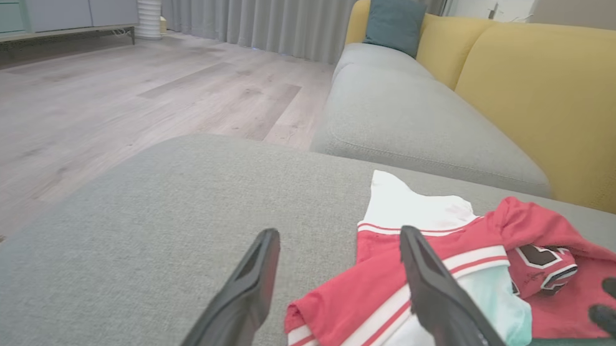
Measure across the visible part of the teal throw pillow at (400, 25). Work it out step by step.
Actual size ~ 42.6 cm
Edge pixels: (368, 18), (419, 29)
Apparent size = sqrt((419 - 368)**2 + (29 - 18)**2) = 52 px
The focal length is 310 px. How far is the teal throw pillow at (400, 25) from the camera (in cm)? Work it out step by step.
Distance = focal length * actual size / apparent size = 310 * 42.6 / 52 = 254.0 cm
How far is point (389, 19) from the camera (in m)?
2.406
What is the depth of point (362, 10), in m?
2.478
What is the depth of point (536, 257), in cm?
25.3
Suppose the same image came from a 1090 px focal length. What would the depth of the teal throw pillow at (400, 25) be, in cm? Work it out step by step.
Distance = focal length * actual size / apparent size = 1090 * 42.6 / 52 = 893.0 cm
